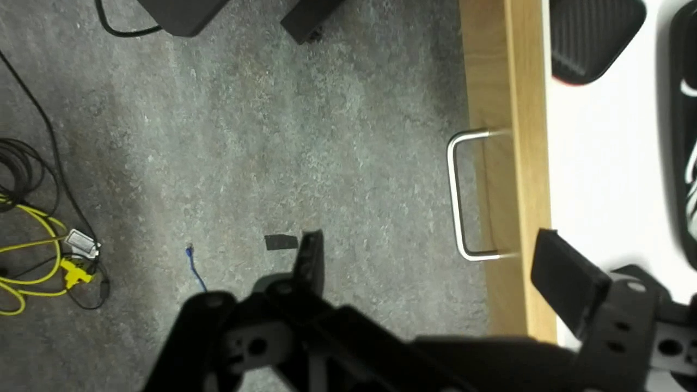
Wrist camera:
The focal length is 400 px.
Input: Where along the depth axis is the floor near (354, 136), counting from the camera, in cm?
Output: 109.8 cm
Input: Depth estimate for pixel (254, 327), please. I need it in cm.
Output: 11.2 cm
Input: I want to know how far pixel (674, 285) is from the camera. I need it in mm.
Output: 352 mm
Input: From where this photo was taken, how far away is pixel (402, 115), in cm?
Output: 106.5 cm
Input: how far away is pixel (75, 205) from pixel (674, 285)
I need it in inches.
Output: 57.9 in
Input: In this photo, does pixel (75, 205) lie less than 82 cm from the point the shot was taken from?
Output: No
